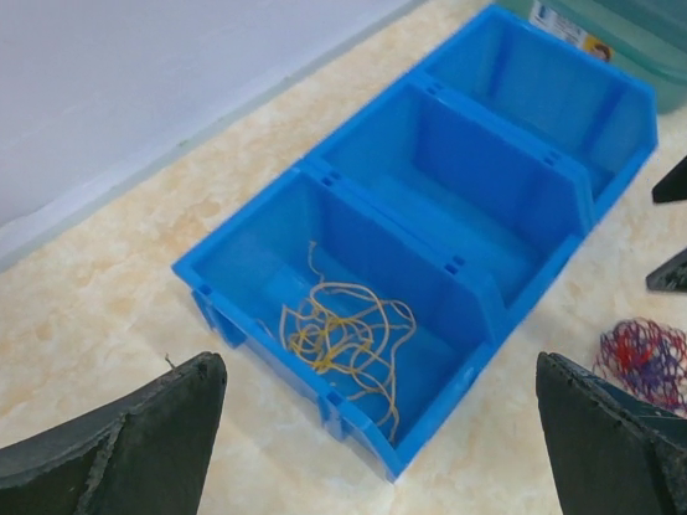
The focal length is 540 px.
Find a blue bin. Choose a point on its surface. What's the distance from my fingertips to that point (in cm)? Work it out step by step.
Where the fingertips would meet: pixel (378, 367), depth ≈ 14.9 cm
Blue bin: pixel (440, 205), depth ≈ 59.9 cm
Forward = object depth − fingertip depth = 59.9 − 14.9 = 45.0 cm
Right of the fingertips ≈ 7.0 cm
Down from the fingertips ≈ -12.3 cm
Total distance = √(forward² + right² + down²) = √(45.0² + 7.0² + (-12.3)²) = 47.2 cm
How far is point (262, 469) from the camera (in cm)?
46.4
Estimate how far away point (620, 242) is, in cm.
58.7
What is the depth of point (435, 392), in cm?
49.9
